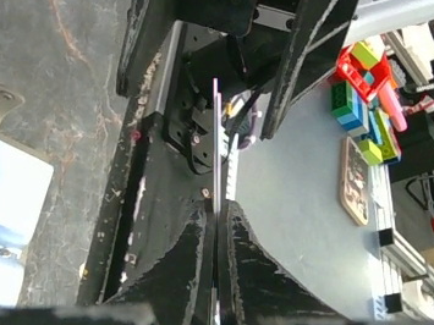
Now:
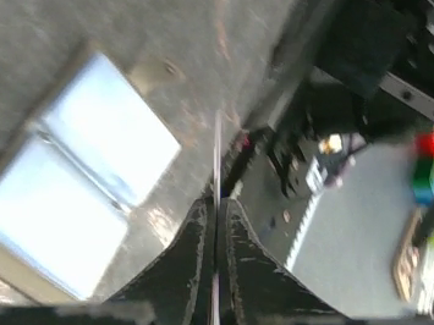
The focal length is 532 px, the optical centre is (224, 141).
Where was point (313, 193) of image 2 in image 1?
[228, 160]
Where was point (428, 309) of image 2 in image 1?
[391, 223]
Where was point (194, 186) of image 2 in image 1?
[92, 200]
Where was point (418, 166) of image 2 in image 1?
[333, 95]
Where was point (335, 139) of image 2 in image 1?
[237, 101]
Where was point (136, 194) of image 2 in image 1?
[21, 233]
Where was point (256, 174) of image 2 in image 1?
[159, 163]
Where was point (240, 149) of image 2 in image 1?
[134, 144]
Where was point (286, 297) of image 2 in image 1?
on the gripper
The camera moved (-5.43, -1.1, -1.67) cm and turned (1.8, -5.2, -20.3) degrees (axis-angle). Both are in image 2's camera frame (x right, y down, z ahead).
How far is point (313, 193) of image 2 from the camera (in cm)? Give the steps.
In image 1: (228, 160)
Lens distortion: small
Corrected for the turn = (228, 160) rotated by (-1.8, 5.2, 20.3) degrees = (266, 185)
Shift in x = 266 - 313 = -47 px
Pixels from centre = 266 - 224 = 42 px
Depth = (focal length * move right - pixels from centre * move ahead) / shift = (532 * (-5.43) - 42 * (-1.67)) / (-47) = (-2888.76 - (-70.14)) / (-47) = -2818.62 / (-47) = 60.0 cm
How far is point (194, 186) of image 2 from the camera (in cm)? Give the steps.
In image 1: (92, 200)
Lens distortion: small
Corrected for the turn = (92, 200) rotated by (-1.8, 5.2, 20.3) degrees = (126, 175)
Shift in x = 126 - 194 = -68 px
Pixels from centre = 126 - 224 = -98 px
Depth = (focal length * move right - pixels from centre * move ahead) / shift = (532 * (-5.43) - (-98) * (-1.67)) / (-68) = (-2888.76 - 163.66) / (-68) = -3052.42 / (-68) = 44.9 cm
